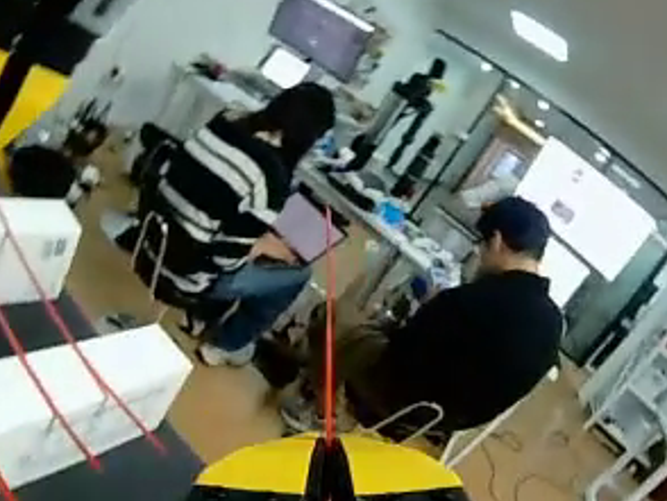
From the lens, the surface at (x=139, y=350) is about 0.41 metres away.
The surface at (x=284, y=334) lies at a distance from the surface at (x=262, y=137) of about 1.22 metres.
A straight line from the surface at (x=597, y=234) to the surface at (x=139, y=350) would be 1.97 metres long.
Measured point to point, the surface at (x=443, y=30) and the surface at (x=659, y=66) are 3.39 metres apart.
